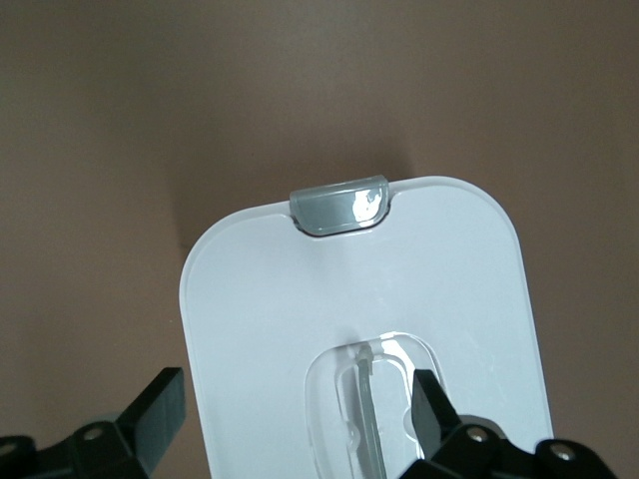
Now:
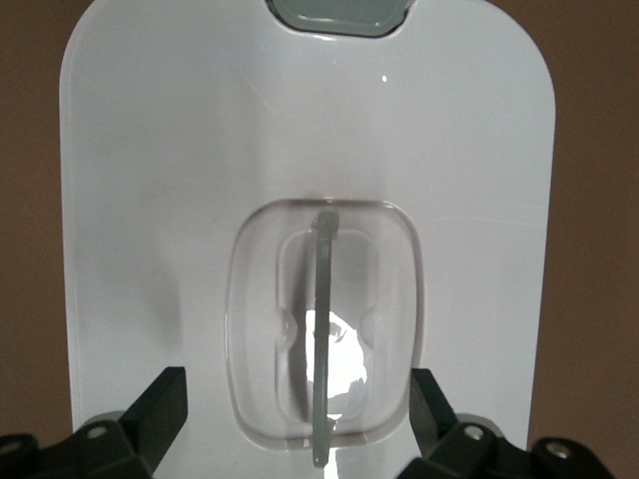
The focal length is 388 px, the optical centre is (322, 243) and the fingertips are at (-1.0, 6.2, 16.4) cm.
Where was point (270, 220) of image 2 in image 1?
[326, 362]
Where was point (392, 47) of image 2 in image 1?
[385, 229]
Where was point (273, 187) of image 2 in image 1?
[323, 341]
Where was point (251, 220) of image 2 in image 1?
[313, 365]
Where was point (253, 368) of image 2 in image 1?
[334, 465]
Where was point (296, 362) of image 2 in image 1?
[363, 458]
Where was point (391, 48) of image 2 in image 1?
[385, 230]
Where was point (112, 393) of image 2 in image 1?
out of view
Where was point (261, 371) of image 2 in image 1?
[340, 466]
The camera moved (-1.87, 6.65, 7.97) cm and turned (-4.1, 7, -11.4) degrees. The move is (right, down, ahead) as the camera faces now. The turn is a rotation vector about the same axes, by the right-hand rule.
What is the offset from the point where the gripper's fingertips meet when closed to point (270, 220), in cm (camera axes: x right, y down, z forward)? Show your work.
Same point in image 1: (326, 362)
Lens distortion: small
Without the rotation = (326, 362) rotated by (4.1, -7, 11.4) degrees = (258, 327)
Disparity in y = 327 - 220 = 107 px
Pixels from centre = 327 - 243 = 84 px
Depth = (focal length * move down - pixels from centre * move ahead) / disparity = (388 * 6.65 - 84 * 7.97) / 107 = (2580.2 - 669.48) / 107 = 1910.72 / 107 = 17.9 cm
Right of the camera = (x - centre x) * depth / focal length = (270 - 322) * 17.9 / 388 = -2.4 cm
Down from the camera = (y - centre y) * depth / focal length = (220 - 243) * 17.9 / 388 = -1.1 cm
From the fingertips = (right, down, depth) - fingertips = (-2.4, -1.1, 17.9) - (-1.0, 6.2, 16.4) = (-1.4, -7.3, 1.5) cm
Between the fingers? no
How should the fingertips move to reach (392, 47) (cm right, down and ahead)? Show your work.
Same point in image 1: (385, 229)
Lens distortion: small
Without the rotation = (385, 229) rotated by (4.1, -7, 11.4) degrees = (342, 210)
Disparity in y = 210 - 47 = 163 px
Pixels from centre = 210 - 243 = -33 px
Depth = (focal length * move down - pixels from centre * move ahead) / disparity = (388 * 6.65 - (-33) * 7.97) / 163 = (2580.2 - (-263.01)) / 163 = 2843.21 / 163 = 17.4 cm
Right of the camera = (x - centre x) * depth / focal length = (392 - 322) * 17.4 / 388 = 3.1 cm
Down from the camera = (y - centre y) * depth / focal length = (47 - 243) * 17.4 / 388 = -8.8 cm
From the fingertips = (right, down, depth) - fingertips = (3.1, -8.8, 17.4) - (-1.0, 6.2, 16.4) = (4.1, -15.0, 1.0) cm
Between the fingers? no
